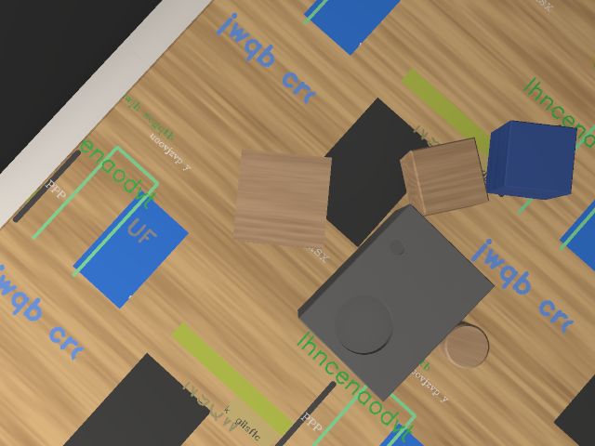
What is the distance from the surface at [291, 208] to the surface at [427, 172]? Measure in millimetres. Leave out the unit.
82
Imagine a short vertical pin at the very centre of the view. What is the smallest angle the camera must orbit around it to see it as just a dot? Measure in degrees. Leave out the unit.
3
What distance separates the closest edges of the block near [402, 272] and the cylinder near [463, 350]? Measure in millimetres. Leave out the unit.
8
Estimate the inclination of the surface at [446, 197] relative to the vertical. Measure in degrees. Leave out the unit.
90
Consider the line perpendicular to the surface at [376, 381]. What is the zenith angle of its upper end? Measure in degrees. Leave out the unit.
0
